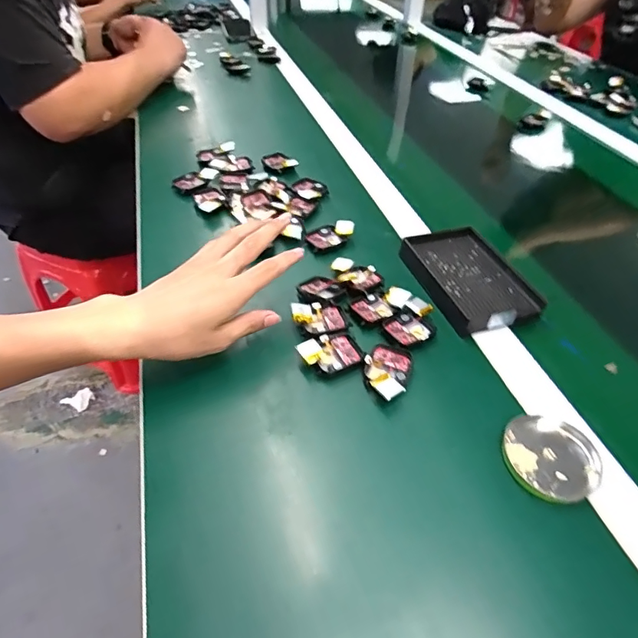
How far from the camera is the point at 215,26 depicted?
3.983ft

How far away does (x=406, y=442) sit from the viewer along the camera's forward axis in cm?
35.0

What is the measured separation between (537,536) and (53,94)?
785 mm

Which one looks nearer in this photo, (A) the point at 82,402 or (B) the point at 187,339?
(B) the point at 187,339

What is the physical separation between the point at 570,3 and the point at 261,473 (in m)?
1.40

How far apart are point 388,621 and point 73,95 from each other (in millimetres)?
761

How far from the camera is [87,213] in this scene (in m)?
0.87

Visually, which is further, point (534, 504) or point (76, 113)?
point (76, 113)

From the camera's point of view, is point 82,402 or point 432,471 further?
point 82,402

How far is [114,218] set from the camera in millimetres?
888

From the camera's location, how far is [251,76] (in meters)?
0.96

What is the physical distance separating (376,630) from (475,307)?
282mm

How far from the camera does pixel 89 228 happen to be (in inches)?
35.81

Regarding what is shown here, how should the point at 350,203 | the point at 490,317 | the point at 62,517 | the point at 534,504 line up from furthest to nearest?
the point at 62,517 → the point at 350,203 → the point at 490,317 → the point at 534,504

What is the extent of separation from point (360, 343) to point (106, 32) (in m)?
0.94

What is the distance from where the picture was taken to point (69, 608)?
83.5cm

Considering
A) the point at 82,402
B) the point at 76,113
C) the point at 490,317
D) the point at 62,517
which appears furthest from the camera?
the point at 82,402

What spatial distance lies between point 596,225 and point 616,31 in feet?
1.49

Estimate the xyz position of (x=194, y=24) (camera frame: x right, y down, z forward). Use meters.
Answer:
(-0.322, -0.760, 1.182)

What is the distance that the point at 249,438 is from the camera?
35.1cm

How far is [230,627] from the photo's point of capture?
281mm

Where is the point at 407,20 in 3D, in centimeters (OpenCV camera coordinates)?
(25.3, -85.3, 130.6)

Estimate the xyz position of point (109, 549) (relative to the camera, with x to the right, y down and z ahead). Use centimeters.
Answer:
(-42.1, 46.2, 91.7)
